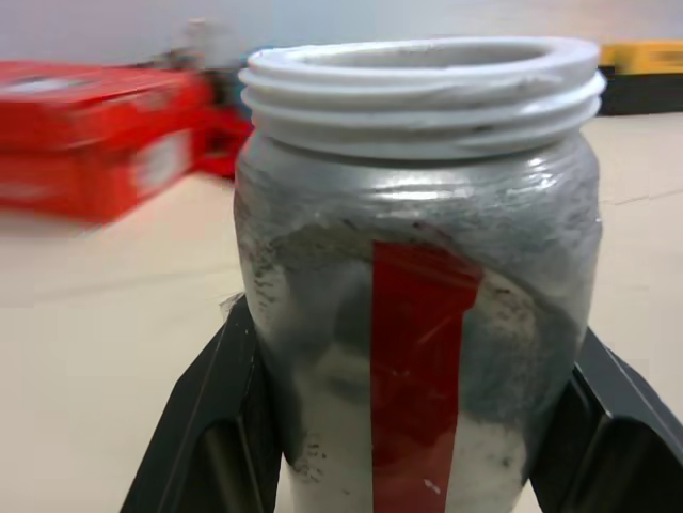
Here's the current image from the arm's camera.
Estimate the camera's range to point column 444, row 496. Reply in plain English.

The image puts point column 444, row 496 at a depth of 6.4 centimetres.

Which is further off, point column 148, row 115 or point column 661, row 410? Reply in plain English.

In terms of distance to the camera, between point column 148, row 115 and point column 661, row 410 the larger belongs to point column 148, row 115.

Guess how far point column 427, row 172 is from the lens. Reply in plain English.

By my estimate, point column 427, row 172 is 5.3 centimetres from the camera.

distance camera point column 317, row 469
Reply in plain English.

In this image, the depth of point column 317, row 469 is roughly 6.8 centimetres.

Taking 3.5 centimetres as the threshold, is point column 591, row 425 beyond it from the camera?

Yes

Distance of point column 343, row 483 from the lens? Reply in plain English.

The z-distance from the camera to point column 343, row 483 is 6.7 centimetres.

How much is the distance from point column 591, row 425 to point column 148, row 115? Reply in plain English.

The distance from point column 591, row 425 to point column 148, row 115 is 34.6 centimetres.

